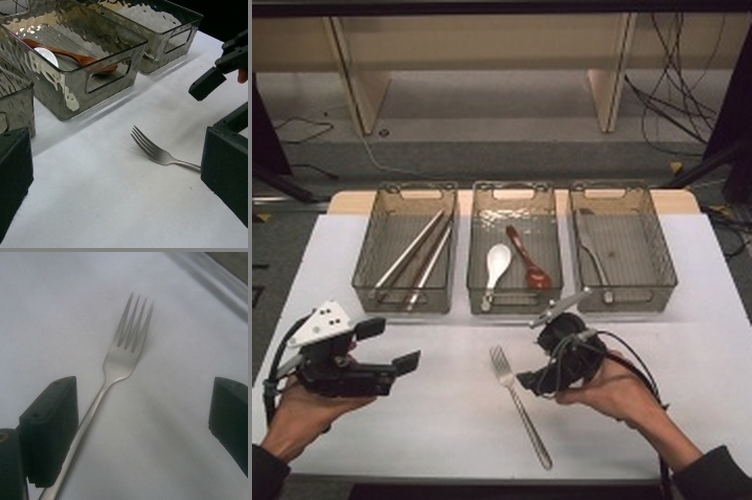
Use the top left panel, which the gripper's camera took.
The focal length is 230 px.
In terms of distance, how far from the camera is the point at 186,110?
0.359 m

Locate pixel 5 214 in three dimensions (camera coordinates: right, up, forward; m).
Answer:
(-0.038, -0.030, 0.070)

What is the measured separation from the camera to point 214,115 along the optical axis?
1.198ft

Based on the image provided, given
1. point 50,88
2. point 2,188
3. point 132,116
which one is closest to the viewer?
point 2,188

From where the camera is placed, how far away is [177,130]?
324 millimetres

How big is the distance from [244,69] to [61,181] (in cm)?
24.5

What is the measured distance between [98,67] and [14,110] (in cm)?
11.2

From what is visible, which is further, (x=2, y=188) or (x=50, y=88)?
(x=50, y=88)

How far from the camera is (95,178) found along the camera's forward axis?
244mm

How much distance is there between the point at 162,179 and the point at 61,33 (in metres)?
0.356

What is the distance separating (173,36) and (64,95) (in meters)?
0.228

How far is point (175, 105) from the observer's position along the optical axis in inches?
14.29

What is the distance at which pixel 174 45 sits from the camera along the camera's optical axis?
1.364 ft

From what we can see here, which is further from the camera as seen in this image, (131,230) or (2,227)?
(131,230)

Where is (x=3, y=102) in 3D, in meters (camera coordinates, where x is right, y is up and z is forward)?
(-0.109, 0.020, 0.195)

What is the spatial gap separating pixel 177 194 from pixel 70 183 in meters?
0.116

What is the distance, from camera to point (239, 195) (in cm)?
8.3

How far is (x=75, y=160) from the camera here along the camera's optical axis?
254 millimetres

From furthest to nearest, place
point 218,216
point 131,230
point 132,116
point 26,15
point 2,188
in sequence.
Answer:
point 26,15 → point 132,116 → point 218,216 → point 131,230 → point 2,188

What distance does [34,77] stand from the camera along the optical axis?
28.2 cm

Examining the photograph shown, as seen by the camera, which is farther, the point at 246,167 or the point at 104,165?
the point at 104,165

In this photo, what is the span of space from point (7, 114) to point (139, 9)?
42.6cm

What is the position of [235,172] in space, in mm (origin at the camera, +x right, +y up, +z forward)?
(39, -17, 84)
